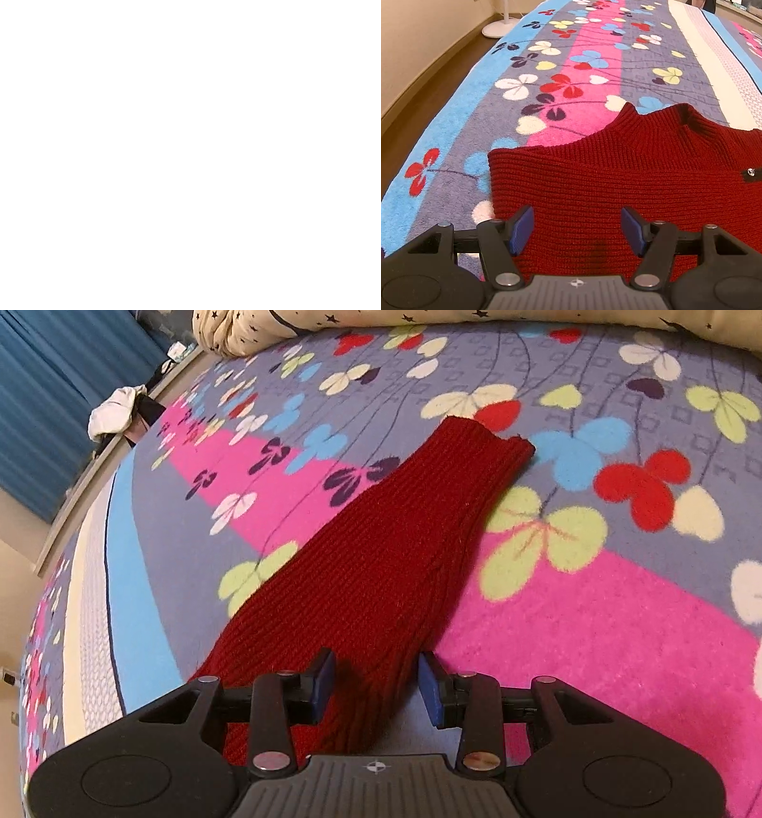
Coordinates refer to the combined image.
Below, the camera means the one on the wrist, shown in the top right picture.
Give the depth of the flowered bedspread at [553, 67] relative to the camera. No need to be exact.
Seen from the camera, the flowered bedspread at [553, 67] lies at a depth of 418 mm.
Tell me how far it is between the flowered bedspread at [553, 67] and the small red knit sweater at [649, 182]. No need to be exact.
As the crow flies, the flowered bedspread at [553, 67] to the small red knit sweater at [649, 182] is 283 mm.
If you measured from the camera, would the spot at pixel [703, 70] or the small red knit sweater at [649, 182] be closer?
Comparing the spot at pixel [703, 70] and the small red knit sweater at [649, 182], the smaller distance from the camera belongs to the small red knit sweater at [649, 182].
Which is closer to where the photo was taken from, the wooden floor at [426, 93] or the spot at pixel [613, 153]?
Comparing the wooden floor at [426, 93] and the spot at pixel [613, 153], the smaller distance from the camera belongs to the spot at pixel [613, 153].
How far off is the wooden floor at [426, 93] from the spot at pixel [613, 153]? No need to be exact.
The Euclidean distance from the spot at pixel [613, 153] to the wooden floor at [426, 93] measures 1285 mm.
